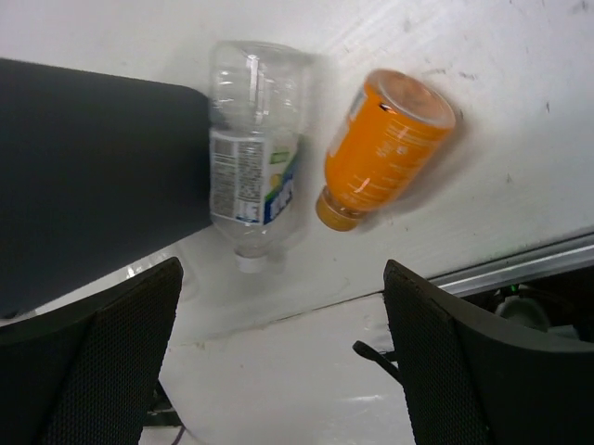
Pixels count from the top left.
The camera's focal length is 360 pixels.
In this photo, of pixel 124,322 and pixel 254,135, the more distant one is pixel 254,135.
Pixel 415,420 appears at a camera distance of 108 mm.
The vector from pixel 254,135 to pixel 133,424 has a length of 217 mm.
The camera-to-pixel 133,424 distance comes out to 106 mm.
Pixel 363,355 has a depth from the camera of 327 mm.
